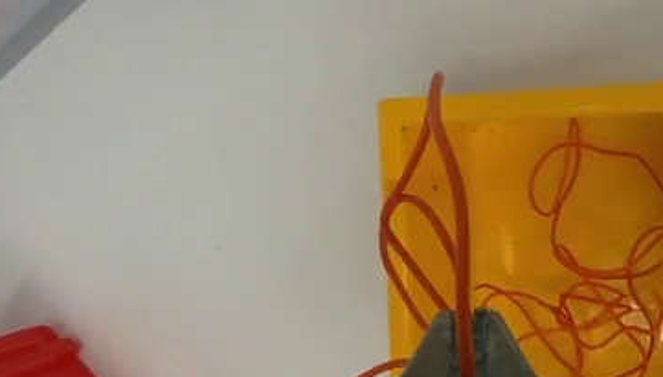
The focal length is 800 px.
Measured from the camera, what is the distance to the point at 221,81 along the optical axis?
44.1 cm

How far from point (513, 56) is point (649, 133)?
0.073m

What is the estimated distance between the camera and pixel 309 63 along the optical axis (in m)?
0.415

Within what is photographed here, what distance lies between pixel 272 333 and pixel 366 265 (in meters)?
0.069

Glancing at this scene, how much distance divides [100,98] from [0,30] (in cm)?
7.5

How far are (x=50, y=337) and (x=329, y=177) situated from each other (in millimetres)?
205

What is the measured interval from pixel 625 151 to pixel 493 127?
0.063 meters

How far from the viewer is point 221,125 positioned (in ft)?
1.454

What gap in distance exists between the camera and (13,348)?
0.464 meters

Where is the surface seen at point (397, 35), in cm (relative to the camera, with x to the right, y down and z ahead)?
(3.4, -7.4, 39.1)

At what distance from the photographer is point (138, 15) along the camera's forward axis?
46.3 centimetres

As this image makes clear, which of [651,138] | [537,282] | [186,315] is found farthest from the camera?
[186,315]

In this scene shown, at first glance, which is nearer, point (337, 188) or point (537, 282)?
point (537, 282)

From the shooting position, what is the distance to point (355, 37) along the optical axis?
402mm

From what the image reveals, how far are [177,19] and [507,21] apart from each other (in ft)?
0.605

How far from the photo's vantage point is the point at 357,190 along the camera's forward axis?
1.335ft

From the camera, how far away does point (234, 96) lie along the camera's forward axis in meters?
0.438

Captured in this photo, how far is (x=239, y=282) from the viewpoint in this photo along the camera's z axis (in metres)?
0.445

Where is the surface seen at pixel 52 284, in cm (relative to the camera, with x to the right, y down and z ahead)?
(-16.3, 5.8, 50.9)

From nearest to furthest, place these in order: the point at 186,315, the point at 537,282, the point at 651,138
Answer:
the point at 651,138
the point at 537,282
the point at 186,315

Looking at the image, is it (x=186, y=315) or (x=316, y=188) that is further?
(x=186, y=315)

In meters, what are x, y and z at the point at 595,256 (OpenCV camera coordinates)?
(0.120, 0.031, 0.345)

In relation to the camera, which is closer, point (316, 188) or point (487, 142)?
point (487, 142)
